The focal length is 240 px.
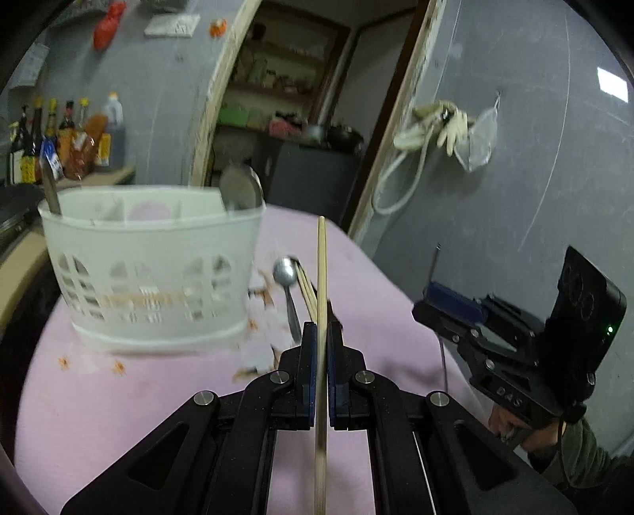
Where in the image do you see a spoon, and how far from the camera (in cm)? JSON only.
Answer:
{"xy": [284, 273], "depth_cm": 32.9}

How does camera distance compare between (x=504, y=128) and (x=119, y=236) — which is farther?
(x=504, y=128)

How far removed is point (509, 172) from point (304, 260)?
0.712 m

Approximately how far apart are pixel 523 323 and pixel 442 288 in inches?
3.55

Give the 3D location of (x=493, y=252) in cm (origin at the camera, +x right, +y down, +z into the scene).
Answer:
(55.6, -4.6, 62.7)

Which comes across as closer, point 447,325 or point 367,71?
point 447,325

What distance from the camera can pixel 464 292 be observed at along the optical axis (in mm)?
727

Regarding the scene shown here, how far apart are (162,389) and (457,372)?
0.326 meters

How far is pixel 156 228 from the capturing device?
11.6 centimetres

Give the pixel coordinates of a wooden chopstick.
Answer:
(322, 277)

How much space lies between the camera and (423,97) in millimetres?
787

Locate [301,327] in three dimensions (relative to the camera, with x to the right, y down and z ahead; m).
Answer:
(-0.019, 0.066, 0.263)

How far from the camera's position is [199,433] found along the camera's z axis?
49 mm

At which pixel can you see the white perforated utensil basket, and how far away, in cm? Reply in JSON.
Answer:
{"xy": [155, 273], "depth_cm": 13.1}

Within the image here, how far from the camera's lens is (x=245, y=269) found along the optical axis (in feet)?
0.585

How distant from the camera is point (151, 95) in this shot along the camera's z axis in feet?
1.559

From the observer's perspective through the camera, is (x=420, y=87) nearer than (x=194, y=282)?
No

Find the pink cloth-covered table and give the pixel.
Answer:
(119,416)

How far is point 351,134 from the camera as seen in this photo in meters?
1.230

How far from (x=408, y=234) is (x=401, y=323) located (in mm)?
746

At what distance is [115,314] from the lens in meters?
0.132
